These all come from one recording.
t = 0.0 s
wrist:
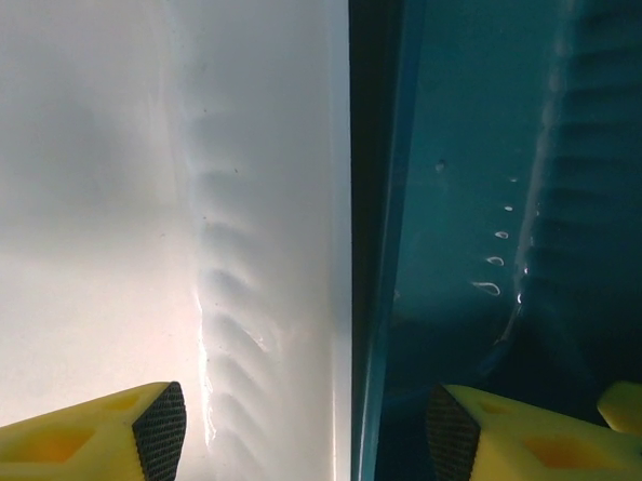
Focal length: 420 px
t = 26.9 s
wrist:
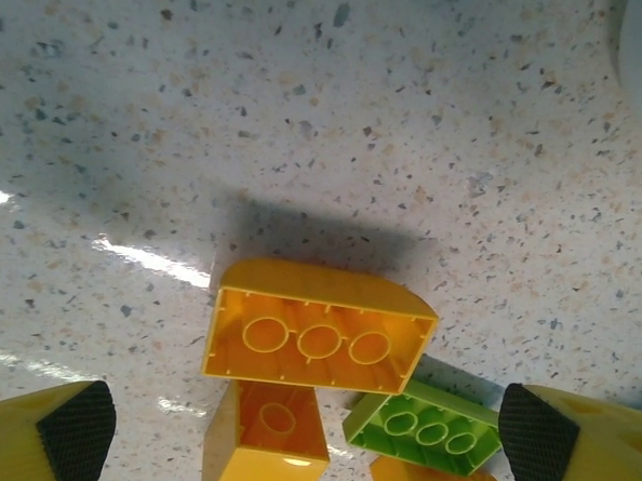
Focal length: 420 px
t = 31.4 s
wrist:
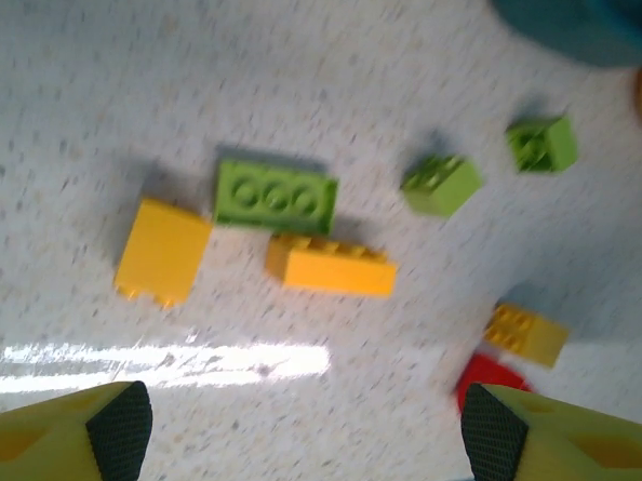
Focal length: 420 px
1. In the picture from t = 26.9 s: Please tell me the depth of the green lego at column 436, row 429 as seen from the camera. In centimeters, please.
16.6 cm, roughly.
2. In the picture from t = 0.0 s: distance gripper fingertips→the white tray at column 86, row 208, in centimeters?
Approximately 8.0 cm.
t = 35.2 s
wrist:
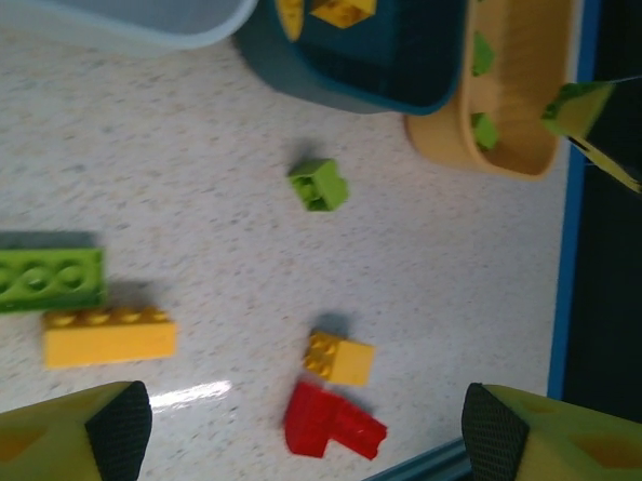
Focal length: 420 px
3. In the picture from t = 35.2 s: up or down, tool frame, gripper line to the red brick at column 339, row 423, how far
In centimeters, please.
19.6 cm down in the tool frame.
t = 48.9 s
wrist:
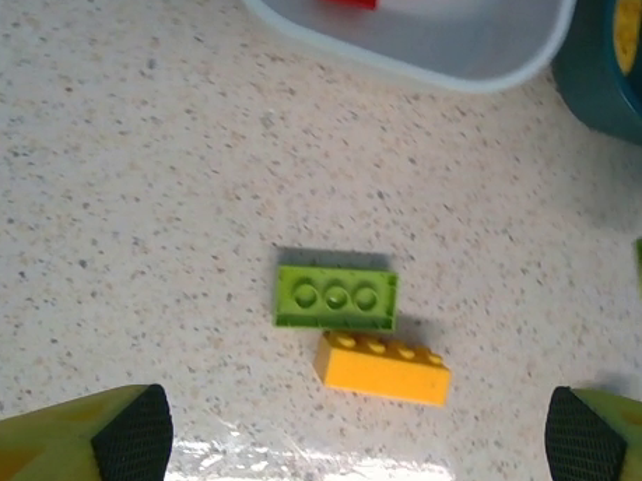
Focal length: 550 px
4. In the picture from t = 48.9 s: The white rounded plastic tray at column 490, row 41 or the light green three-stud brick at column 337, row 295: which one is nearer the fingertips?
The light green three-stud brick, it's closer.
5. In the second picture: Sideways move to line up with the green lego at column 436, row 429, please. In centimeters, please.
I'd say 5.2 cm to the right.
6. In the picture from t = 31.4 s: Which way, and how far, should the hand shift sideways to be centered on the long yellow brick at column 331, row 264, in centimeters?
1.2 cm to the right, roughly.
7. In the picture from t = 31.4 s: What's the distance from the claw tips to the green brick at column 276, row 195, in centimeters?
approx 13.8 cm
